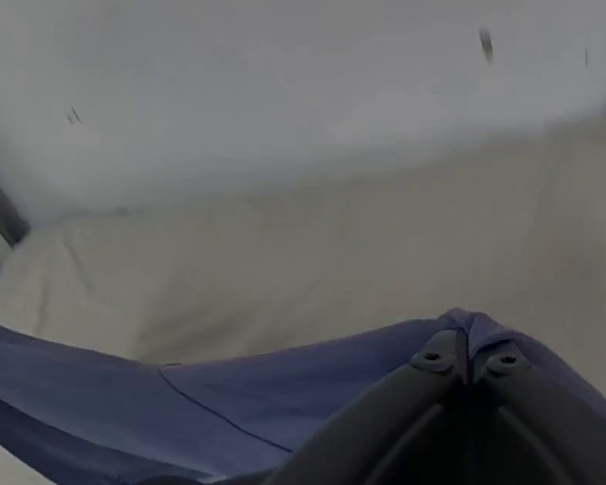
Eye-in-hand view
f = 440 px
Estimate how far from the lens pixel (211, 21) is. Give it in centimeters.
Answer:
The range from the camera to pixel (211, 21) is 73.2 centimetres.
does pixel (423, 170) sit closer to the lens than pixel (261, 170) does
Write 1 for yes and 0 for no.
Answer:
1
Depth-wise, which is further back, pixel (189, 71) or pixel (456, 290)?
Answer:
Between pixel (456, 290) and pixel (189, 71), the one that lies farther from the camera is pixel (189, 71).
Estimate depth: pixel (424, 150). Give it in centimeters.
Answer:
The distance between the lens and pixel (424, 150) is 76.5 centimetres.
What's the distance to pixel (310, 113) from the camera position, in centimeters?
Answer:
Pixel (310, 113) sits 81.1 centimetres from the camera.
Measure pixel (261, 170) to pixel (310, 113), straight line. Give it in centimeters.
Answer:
The direct distance between pixel (261, 170) and pixel (310, 113) works out to 19.1 centimetres.
